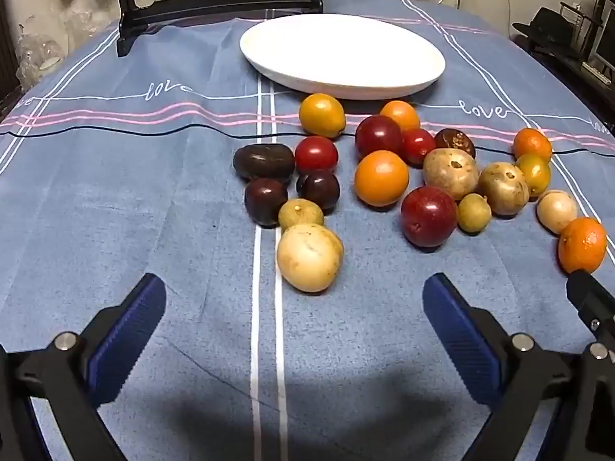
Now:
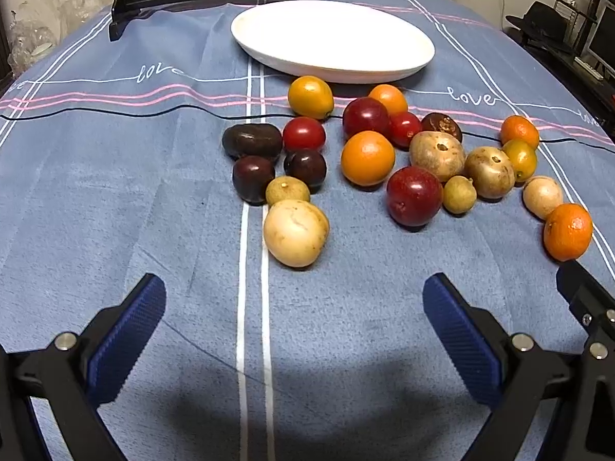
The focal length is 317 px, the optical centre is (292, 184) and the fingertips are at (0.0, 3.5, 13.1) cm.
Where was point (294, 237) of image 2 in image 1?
[308, 262]
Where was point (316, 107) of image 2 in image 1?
[328, 125]
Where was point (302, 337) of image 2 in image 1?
[317, 363]
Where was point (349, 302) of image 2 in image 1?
[364, 327]
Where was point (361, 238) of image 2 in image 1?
[375, 260]
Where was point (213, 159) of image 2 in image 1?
[224, 179]
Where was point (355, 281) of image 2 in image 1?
[370, 304]
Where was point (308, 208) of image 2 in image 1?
[322, 232]
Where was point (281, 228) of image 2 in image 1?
[295, 254]
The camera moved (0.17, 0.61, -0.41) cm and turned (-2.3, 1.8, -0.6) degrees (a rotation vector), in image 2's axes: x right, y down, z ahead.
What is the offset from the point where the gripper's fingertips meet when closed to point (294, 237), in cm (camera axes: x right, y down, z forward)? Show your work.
In image 1: (308, 262)
Lens distortion: too large to triangulate
Estimated depth ≈ 16.2 cm
Right of the camera = (x − centre x) × depth ÷ focal length = (294 − 292) × 16.2 ÷ 317 = 0.1 cm
Down from the camera = (y − centre y) × depth ÷ focal length = (237 − 184) × 16.2 ÷ 317 = 2.7 cm
From the fingertips = (right, down, depth) − fingertips = (0.1, 2.7, 16.2) − (0.0, 3.5, 13.1) = (0.1, -0.8, 3.1) cm
Between the fingers? no
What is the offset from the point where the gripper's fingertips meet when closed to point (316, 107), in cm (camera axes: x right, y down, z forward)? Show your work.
In image 1: (328, 125)
Lens distortion: small
With the camera's turn undone = (328, 125) rotated by (2.3, -1.8, 0.6) degrees = (319, 112)
Parallax in y = 112 − 107 = 5 px, too small to triangulate
Estimated depth ≈ 26.1 cm
Right of the camera ≈ 2.0 cm
Down from the camera ≈ -6.5 cm
From the fingertips = (right, down, depth) − fingertips = (2.0, -6.5, 26.1) − (0.0, 3.5, 13.1) = (2.0, -10.0, 13.0) cm
Between the fingers? no
